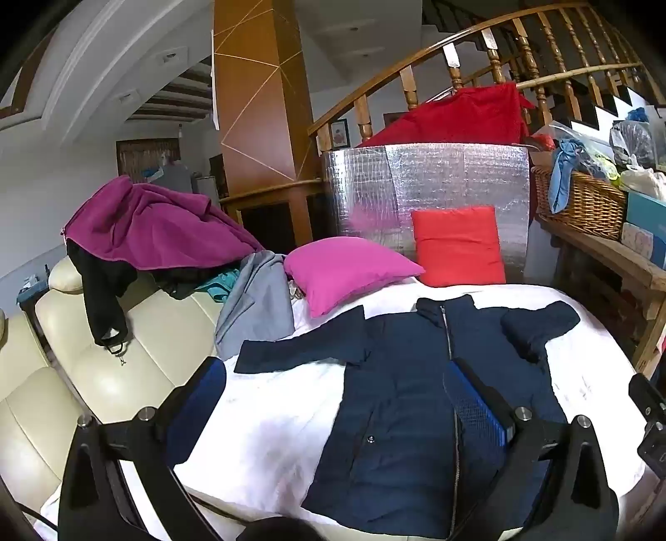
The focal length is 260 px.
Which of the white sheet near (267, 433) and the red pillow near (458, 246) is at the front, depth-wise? The white sheet
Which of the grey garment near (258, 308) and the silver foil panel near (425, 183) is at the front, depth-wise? The grey garment
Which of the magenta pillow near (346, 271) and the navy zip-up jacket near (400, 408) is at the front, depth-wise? The navy zip-up jacket
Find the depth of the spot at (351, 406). 464 millimeters
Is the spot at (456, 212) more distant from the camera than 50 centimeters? Yes
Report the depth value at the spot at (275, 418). 467 millimeters
